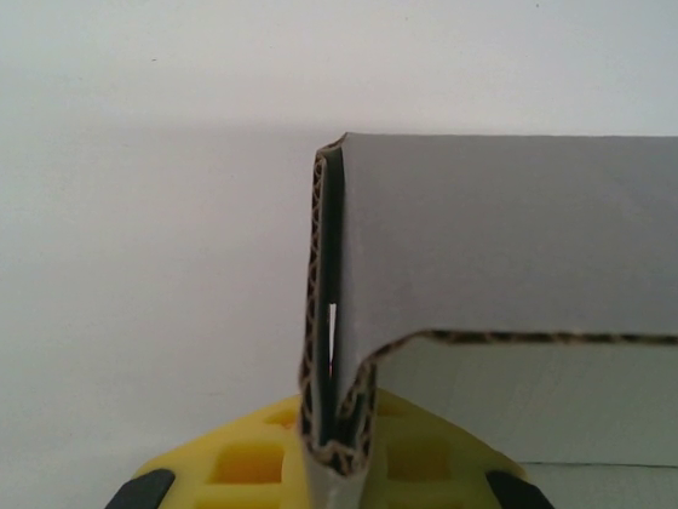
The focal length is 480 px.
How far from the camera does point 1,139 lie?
0.796 feet

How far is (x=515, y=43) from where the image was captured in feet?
1.275

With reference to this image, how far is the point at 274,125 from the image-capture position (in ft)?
0.948

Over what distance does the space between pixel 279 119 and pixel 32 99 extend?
139 millimetres

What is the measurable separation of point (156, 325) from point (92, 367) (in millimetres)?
32

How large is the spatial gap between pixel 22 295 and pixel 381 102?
238 millimetres

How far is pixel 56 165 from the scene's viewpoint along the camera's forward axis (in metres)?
0.243

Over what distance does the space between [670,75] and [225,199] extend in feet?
1.344

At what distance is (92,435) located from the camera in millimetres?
192

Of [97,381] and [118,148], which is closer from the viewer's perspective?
[97,381]

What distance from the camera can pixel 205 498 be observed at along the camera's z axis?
5.9 cm

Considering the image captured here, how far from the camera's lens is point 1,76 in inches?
10.25

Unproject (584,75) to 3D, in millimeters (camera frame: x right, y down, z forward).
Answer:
(201, -147, 388)

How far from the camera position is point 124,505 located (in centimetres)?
5.6

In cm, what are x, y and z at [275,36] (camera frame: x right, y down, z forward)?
(-4.5, -15.2, 32.6)
